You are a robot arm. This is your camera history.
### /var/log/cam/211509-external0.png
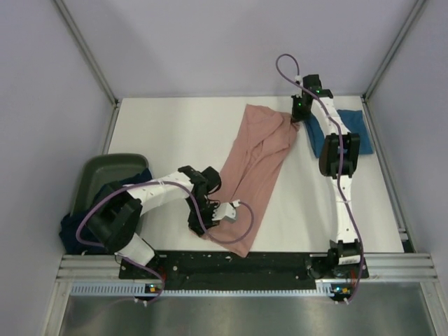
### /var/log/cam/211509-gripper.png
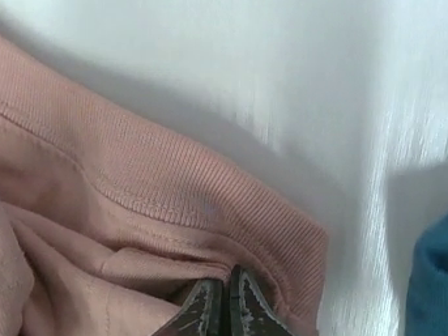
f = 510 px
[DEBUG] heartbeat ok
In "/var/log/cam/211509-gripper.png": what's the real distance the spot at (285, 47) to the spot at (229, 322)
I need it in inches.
2.7 in
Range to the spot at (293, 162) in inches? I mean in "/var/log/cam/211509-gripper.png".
5.4 in
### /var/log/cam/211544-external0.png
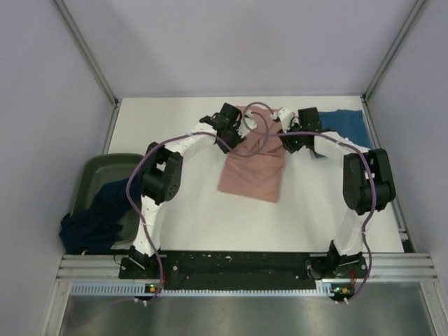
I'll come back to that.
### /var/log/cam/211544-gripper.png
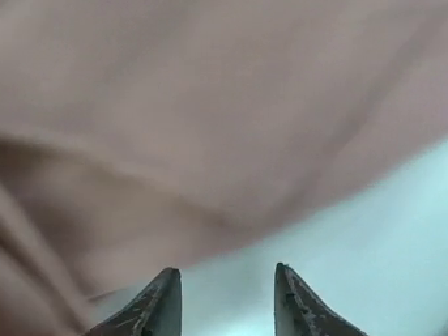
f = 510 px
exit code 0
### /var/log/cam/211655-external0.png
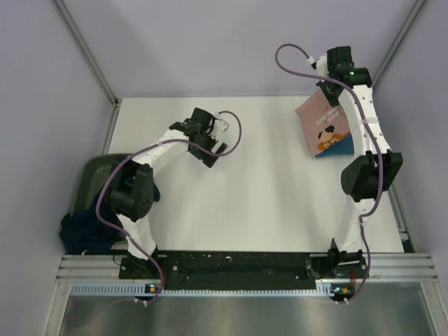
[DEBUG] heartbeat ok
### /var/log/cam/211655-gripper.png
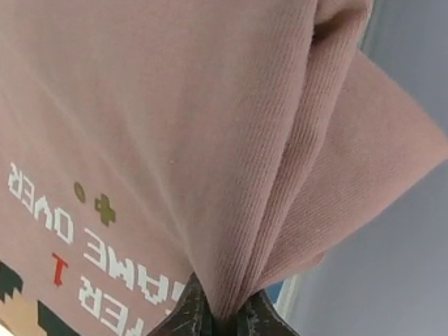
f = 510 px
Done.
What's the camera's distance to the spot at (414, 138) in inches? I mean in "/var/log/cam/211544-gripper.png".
7.7 in
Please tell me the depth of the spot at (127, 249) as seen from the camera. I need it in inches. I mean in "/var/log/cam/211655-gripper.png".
7.3 in
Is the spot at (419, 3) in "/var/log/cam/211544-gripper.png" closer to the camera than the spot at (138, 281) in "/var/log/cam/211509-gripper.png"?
nope
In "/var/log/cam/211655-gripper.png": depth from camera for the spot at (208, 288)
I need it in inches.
4.8 in
